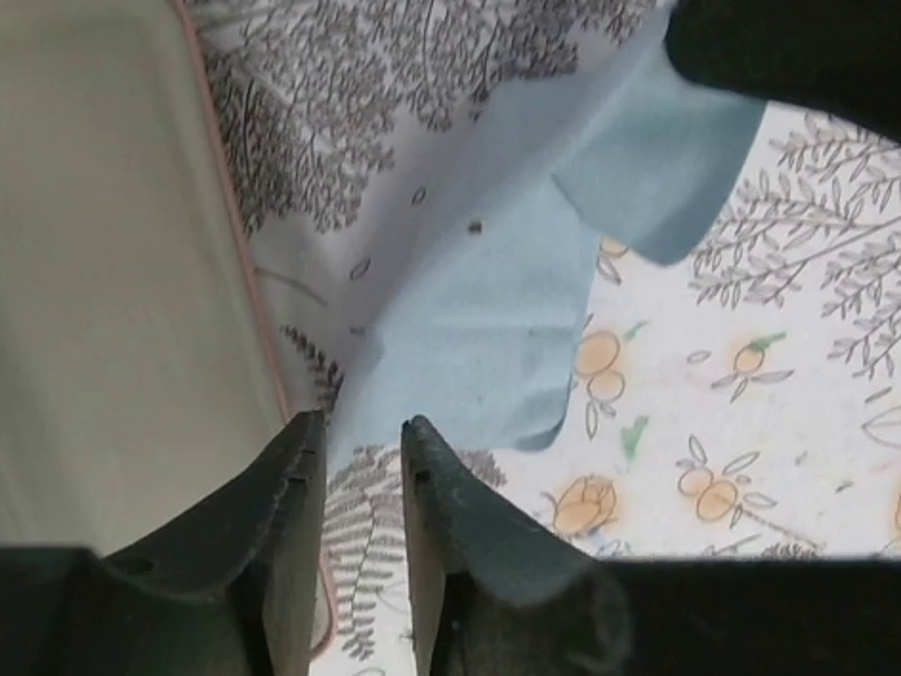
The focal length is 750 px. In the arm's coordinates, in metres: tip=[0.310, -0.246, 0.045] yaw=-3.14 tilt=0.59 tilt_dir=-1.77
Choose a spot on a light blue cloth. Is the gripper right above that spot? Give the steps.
Light blue cloth: at (628, 153)
Going straight down, the gripper lands at: (344, 376)
Offset right in the image: about 0.051 m
Offset up in the image: about 0.054 m
Image right, in the arm's axes = (cos(yaw), sin(yaw)) = (cos(-3.14), sin(-3.14)) = (-1.000, -0.002)
Image up, in the arm's axes = (-sin(yaw), cos(yaw)) = (0.002, -1.000)
Move = offset right * image right + offset up * image up = 0.051 * (-1.000, -0.002) + 0.054 * (0.002, -1.000) = (-0.051, -0.054) m
Goal = tip + move = (0.310, -0.246) + (-0.051, -0.054) = (0.259, -0.300) m
Length of the move = sqrt((-0.051)^2 + (-0.054)^2) = 0.074 m
Lined up (within 0.02 m)? 0.074 >= 0.02, so no
